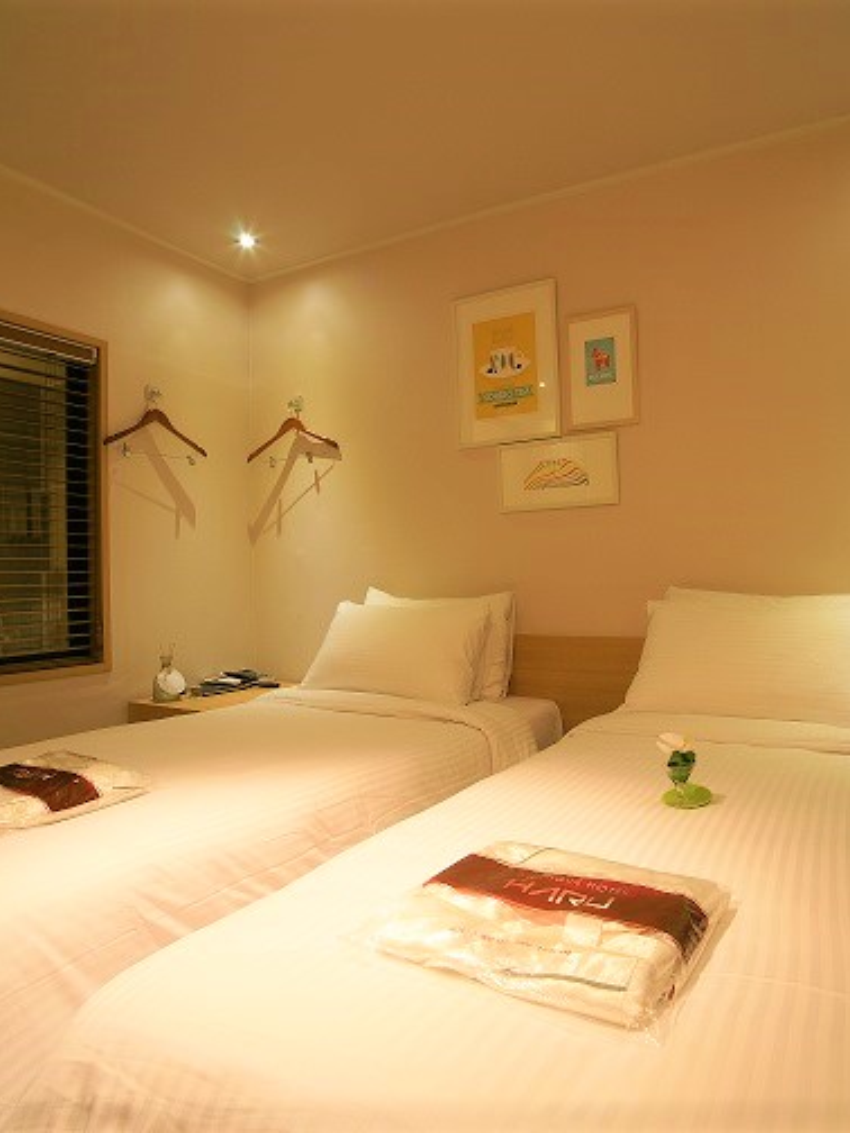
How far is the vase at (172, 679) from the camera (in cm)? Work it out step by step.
Endpoints: (168, 650), (168, 702)
Actual size ~ 19.1 cm
Apparent size = 702 - 650 = 52 px
Focal length ~ 760 px
Distance = focal length * actual size / apparent size = 760 * 19.1 / 52 = 279.2 cm
